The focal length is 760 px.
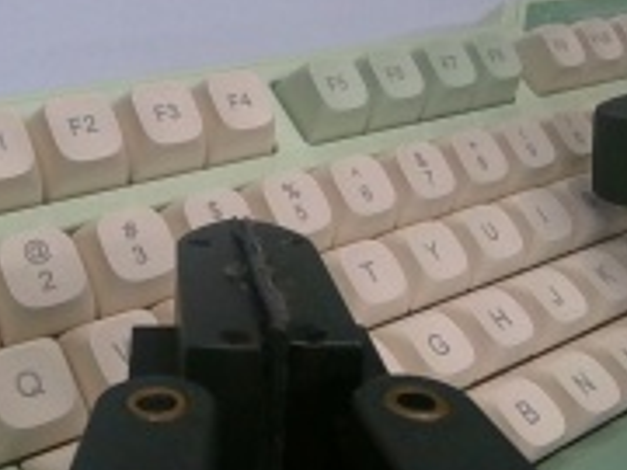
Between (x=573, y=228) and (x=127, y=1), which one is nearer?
(x=573, y=228)

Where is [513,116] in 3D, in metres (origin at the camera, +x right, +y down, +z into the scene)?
(0.052, -0.032, 0.220)

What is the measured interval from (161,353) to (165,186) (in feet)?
0.241

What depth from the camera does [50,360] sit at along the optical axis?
0.117m

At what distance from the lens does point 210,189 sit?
0.489ft

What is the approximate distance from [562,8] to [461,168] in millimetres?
107

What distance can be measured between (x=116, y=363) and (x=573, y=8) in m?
0.210

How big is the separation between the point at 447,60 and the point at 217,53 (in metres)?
0.072

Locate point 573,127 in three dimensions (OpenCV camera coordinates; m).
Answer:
(0.066, -0.028, 0.217)

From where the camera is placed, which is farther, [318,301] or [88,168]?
[88,168]

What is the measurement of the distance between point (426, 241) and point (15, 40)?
0.126 meters

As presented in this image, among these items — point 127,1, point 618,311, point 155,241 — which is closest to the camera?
point 155,241

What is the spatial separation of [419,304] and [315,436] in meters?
0.090

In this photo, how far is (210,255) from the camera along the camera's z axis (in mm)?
94

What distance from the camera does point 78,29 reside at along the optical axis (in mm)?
218

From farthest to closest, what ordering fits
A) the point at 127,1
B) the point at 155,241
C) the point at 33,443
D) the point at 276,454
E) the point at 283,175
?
the point at 127,1 > the point at 283,175 > the point at 155,241 > the point at 33,443 > the point at 276,454

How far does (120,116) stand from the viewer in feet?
0.496

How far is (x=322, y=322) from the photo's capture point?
0.081m

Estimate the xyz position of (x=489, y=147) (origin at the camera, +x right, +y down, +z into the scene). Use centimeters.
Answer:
(4.1, -2.1, 19.5)

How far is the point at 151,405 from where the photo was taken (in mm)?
73

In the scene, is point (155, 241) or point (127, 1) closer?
point (155, 241)

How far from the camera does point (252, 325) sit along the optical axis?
0.082 metres

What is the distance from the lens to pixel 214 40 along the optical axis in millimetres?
240
